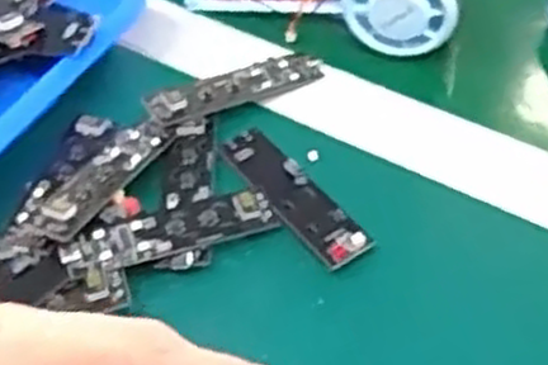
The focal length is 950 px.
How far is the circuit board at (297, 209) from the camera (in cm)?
42.6
